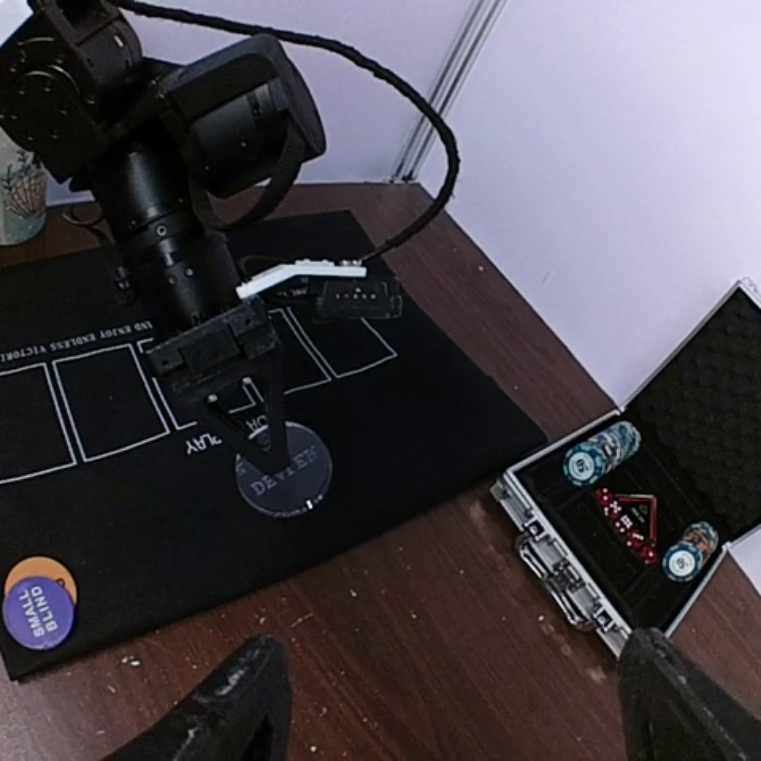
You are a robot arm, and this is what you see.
Q1. The purple button is to the right of the end effector, true? Write 1 for yes and 0 for no.
A1. 0

Q2. How far forward is the purple button, measured from the fingertips along where the gripper points in cm?
A2. 9.7

